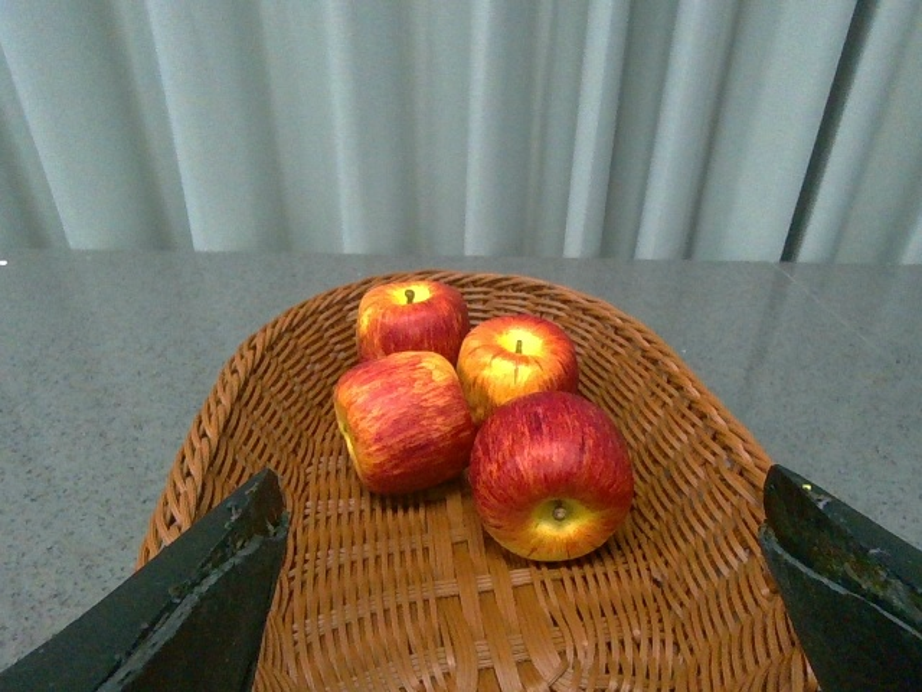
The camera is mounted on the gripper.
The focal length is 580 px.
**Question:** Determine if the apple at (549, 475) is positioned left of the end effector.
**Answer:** No

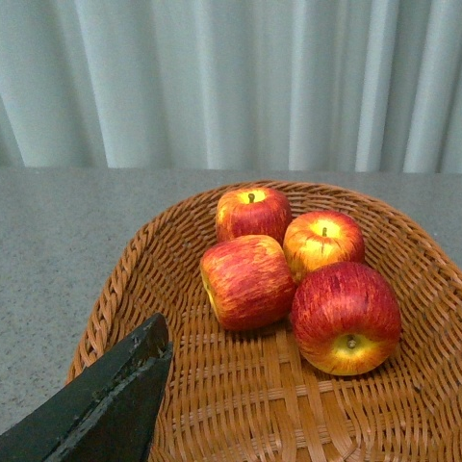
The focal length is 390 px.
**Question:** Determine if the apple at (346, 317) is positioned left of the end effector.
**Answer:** No

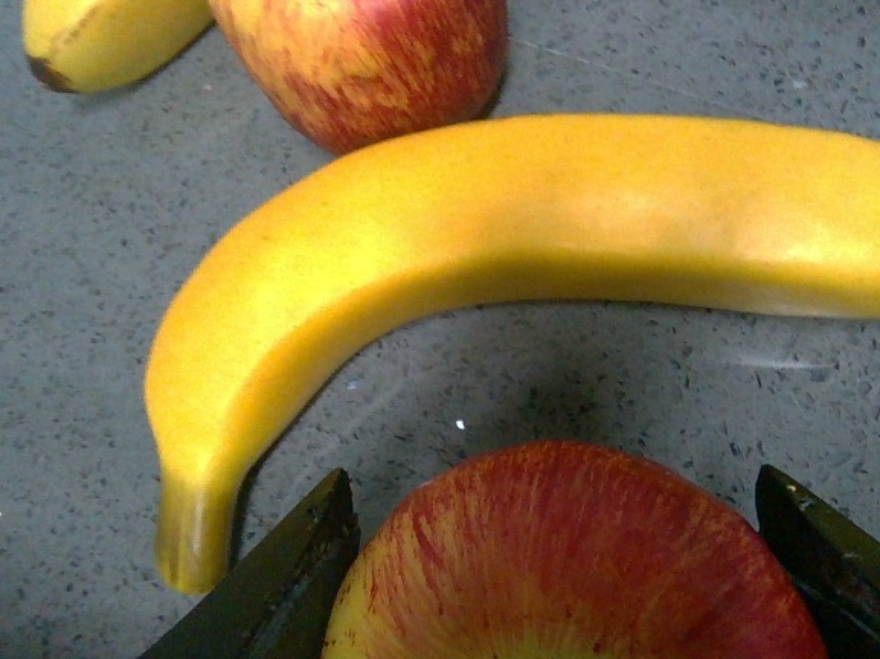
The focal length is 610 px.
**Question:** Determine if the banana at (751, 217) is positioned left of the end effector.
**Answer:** No

